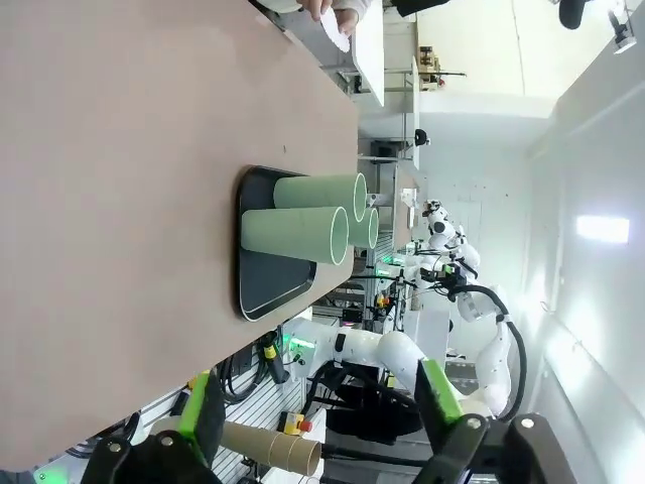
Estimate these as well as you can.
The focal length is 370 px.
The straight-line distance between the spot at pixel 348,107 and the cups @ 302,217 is 69 cm.
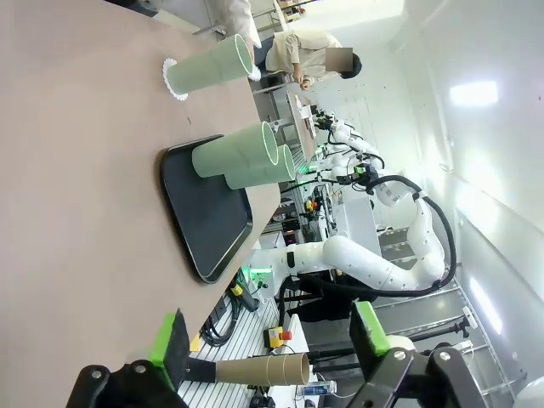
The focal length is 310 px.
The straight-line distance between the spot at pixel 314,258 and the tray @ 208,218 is 54 cm.
